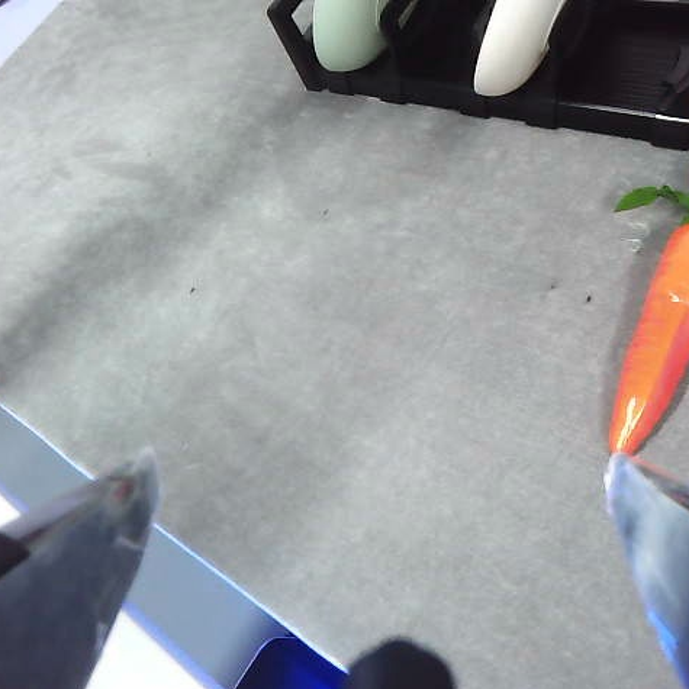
the carrot at (675, 325) lateral side:
Right.
gripper advance to level with the carrot at (675, 325):
8.3 inches.
